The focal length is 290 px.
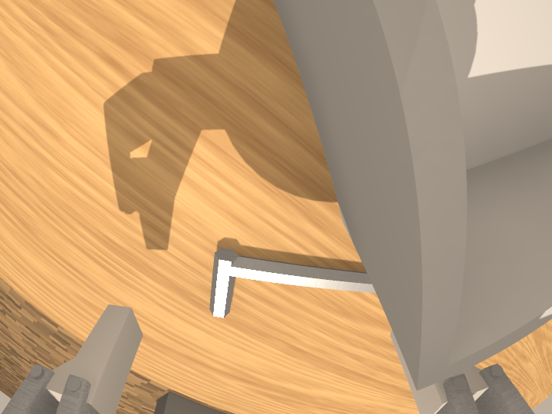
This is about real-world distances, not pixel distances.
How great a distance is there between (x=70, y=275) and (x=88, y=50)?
108 mm

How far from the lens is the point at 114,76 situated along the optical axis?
0.270ft

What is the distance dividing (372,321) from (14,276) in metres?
0.21

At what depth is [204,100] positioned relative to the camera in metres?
0.09

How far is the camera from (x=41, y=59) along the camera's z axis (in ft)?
0.25

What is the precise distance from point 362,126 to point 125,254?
0.11 meters

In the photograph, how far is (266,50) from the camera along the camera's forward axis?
0.08 metres

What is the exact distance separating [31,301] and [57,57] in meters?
0.15

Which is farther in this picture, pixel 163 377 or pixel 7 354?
pixel 7 354

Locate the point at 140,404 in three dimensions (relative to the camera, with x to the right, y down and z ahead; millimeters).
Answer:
(-888, 1296, 1418)

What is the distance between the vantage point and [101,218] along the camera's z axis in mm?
106

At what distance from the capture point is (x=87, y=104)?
0.09 m

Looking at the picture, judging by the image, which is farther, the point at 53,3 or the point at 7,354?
the point at 7,354

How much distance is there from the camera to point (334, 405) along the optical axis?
7.00 inches

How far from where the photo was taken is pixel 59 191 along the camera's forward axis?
100mm

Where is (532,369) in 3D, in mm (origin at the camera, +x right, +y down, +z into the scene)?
(317, 200, 210)

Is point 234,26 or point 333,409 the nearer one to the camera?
point 234,26
